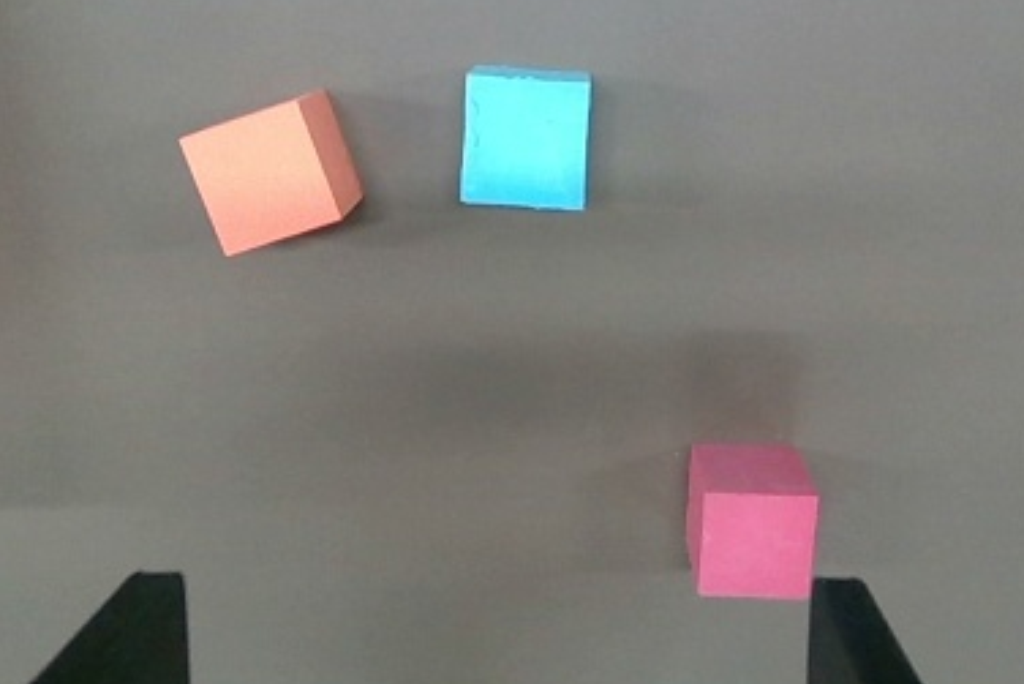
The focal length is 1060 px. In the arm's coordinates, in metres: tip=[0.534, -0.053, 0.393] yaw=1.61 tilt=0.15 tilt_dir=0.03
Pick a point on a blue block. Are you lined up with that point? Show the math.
Blue block: at (526, 115)
Where the gripper would land: (548, 167)
Offset right in the image ~ -0.010 m
Offset up in the image ~ 0.024 m
Image right, in the arm's axes = (cos(yaw), sin(yaw)) = (cos(1.61), sin(1.61)) = (-0.039, 0.999)
Image up, in the arm's axes = (-sin(yaw), cos(yaw)) = (-0.999, -0.039)
Move = offset right * image right + offset up * image up = -0.010 * (-0.039, 0.999) + 0.024 * (-0.999, -0.039) = (-0.024, -0.011) m
Goal = tip + move = (0.534, -0.053) + (-0.024, -0.011) = (0.510, -0.064) m
Distance to move = sqrt((-0.024)**2 + (-0.011)**2) = 0.026 m
Lined up (within 0.02 m)? 0.026 >= 0.02, so no
